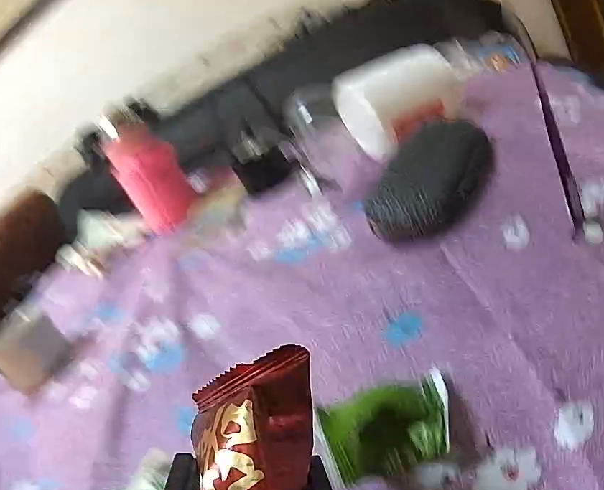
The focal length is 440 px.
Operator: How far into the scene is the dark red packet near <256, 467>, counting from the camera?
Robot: ~0.087 m.
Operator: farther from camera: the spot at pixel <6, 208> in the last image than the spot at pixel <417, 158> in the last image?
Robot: Yes.
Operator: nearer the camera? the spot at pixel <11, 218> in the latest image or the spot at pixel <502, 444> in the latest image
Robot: The spot at pixel <502, 444> in the latest image.
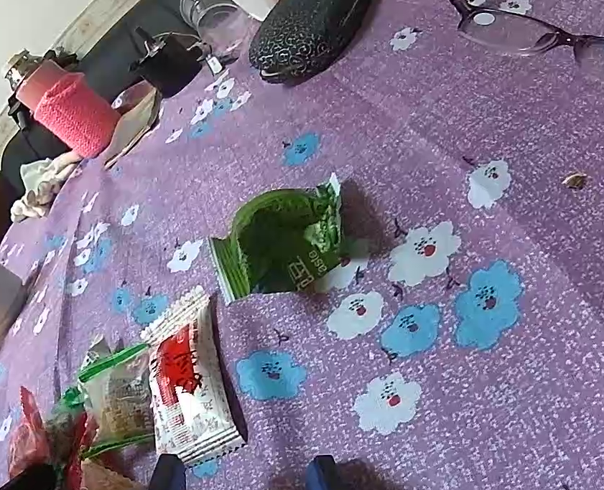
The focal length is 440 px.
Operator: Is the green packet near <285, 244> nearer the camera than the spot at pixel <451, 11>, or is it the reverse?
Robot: The green packet near <285, 244>.
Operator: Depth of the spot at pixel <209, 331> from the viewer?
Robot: ~0.178 m.
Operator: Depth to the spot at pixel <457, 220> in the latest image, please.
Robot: ~0.147 m.
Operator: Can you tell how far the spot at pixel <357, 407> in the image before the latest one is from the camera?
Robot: ~0.163 m.
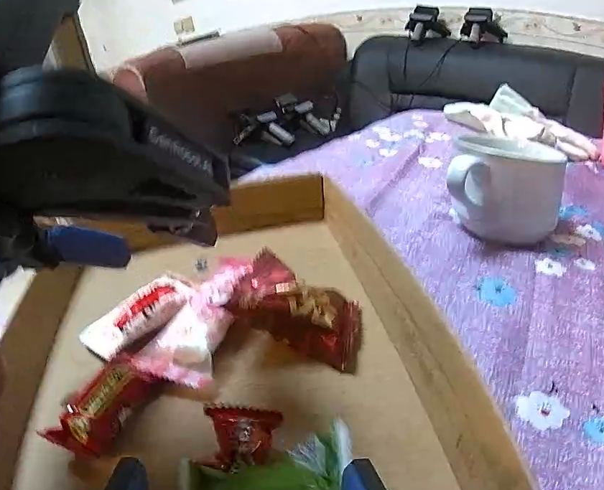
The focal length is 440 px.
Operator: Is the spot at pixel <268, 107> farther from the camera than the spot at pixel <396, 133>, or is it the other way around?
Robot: The spot at pixel <268, 107>.
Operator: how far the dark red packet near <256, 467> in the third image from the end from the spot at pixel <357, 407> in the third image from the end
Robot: ~0.084 m.
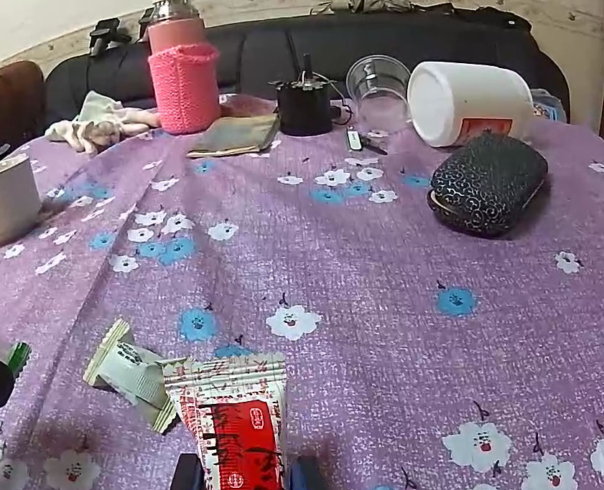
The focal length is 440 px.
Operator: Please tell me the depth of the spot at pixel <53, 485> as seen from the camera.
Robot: ~0.138 m.
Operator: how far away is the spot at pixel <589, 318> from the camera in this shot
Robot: ~0.205 m.
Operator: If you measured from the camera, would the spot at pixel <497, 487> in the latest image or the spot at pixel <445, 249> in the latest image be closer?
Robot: The spot at pixel <497, 487> in the latest image.
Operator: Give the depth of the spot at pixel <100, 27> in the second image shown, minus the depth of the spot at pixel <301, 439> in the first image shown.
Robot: 1.326 m.
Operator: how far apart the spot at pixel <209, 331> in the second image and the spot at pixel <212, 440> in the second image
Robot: ~0.050 m.
